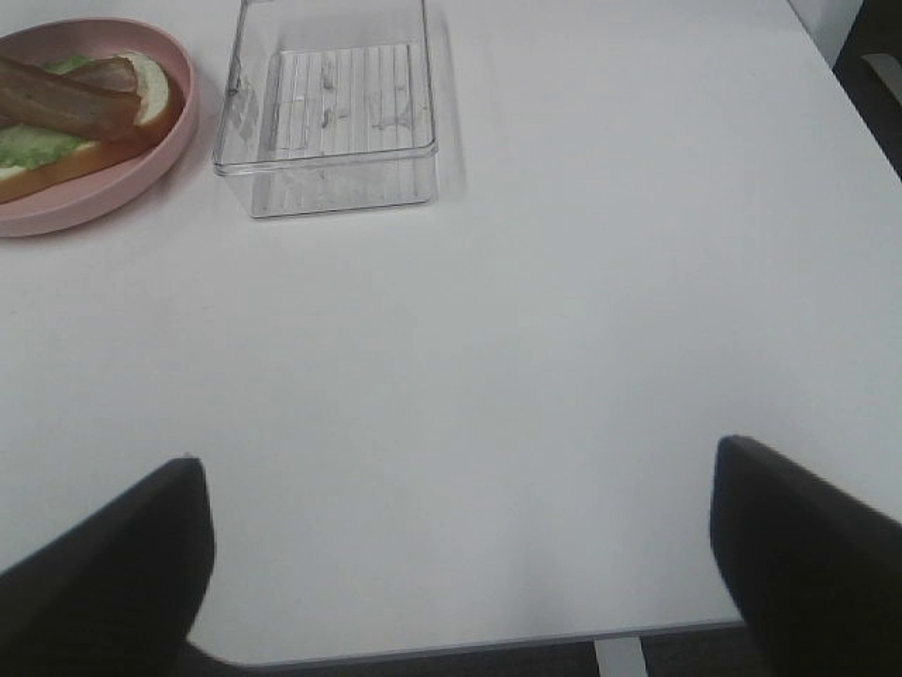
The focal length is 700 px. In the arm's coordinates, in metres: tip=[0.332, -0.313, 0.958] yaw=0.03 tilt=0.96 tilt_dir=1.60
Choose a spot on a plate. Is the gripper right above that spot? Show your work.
Plate: at (64, 205)
Going straight down, the gripper lands: below the picture
Gap right in the picture: about -0.226 m
Gap up in the picture: about 0.256 m
Picture right, in the arm's axes = (cos(yaw), sin(yaw)) = (cos(0.03), sin(0.03)) = (1.000, 0.030)
Picture up, in the arm's axes = (-sin(yaw), cos(yaw)) = (-0.030, 1.000)
Move = gap right * picture right + gap up * picture up = -0.226 * (1.000, 0.030) + 0.256 * (-0.030, 1.000) = (-0.234, 0.249) m
New position = tip + move = (0.332, -0.313) + (-0.234, 0.249) = (0.098, -0.064) m
Distance to move = sqrt((-0.234)^2 + 0.249^2) = 0.342 m
Lined up (within 0.02 m)? 0.342 >= 0.02, so no
